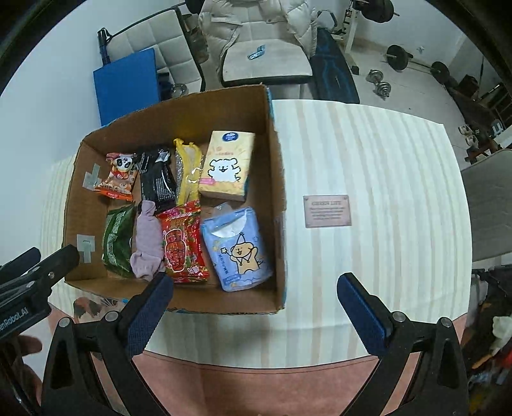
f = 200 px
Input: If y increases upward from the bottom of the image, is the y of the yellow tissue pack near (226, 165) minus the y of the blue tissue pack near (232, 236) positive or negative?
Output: positive
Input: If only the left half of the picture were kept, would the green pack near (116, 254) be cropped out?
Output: no
